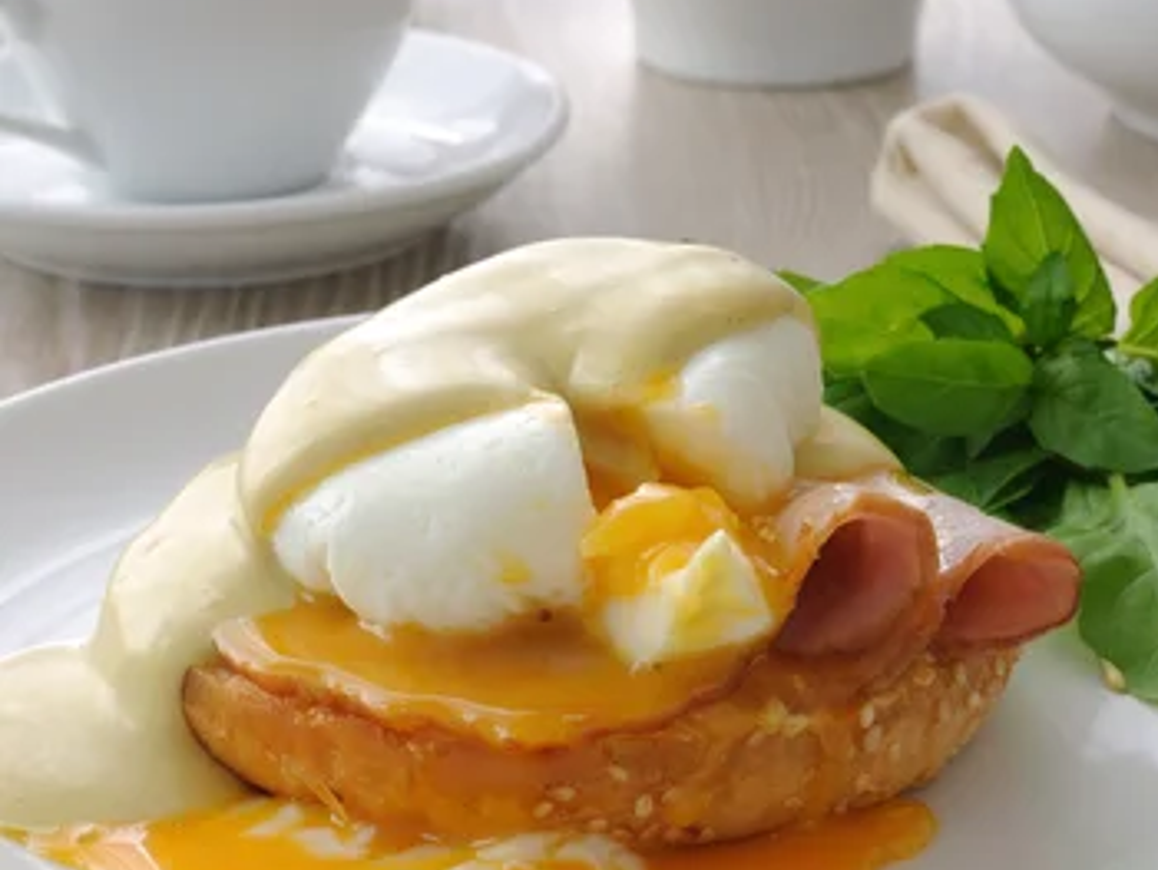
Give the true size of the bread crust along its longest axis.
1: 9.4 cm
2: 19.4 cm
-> 1
